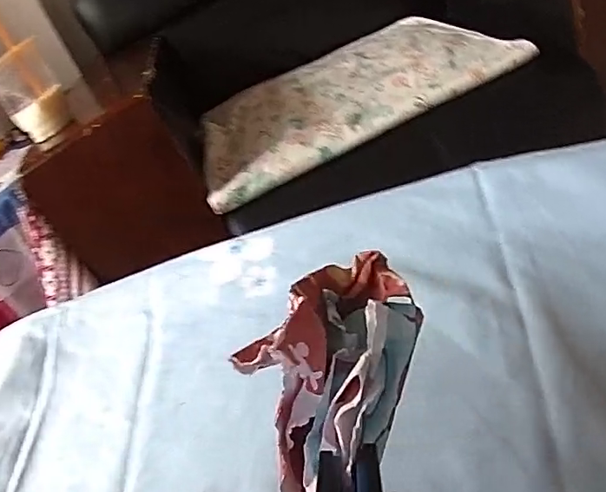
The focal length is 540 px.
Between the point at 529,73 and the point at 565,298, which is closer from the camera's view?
the point at 565,298

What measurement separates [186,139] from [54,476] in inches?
18.35

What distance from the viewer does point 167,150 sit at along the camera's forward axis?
0.587 meters

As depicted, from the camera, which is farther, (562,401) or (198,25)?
(198,25)

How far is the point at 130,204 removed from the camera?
1.987 ft

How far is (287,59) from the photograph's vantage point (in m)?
0.994

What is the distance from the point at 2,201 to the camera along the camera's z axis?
0.593 m

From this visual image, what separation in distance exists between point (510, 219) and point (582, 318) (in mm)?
75

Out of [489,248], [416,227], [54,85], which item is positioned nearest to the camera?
[489,248]

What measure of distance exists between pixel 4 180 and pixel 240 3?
1.860ft

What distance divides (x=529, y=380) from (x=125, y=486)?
19.8 cm

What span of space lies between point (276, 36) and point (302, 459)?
971 millimetres

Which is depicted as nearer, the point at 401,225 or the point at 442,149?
the point at 401,225

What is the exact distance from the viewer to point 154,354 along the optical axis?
0.304 metres

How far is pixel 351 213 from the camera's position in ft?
1.025

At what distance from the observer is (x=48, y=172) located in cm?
56.3

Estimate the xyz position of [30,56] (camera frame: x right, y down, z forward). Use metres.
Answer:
(-0.329, -0.239, 0.562)

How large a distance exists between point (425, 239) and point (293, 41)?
815 millimetres

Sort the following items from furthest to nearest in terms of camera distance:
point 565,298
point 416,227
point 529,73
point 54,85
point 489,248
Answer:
point 529,73 > point 54,85 > point 416,227 > point 489,248 > point 565,298

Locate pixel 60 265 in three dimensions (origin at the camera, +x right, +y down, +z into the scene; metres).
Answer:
(-0.299, 0.016, 0.614)

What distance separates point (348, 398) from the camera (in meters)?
0.125

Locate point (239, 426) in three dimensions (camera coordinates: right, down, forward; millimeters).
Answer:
(-31, 84, 242)

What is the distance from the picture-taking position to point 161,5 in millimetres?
960
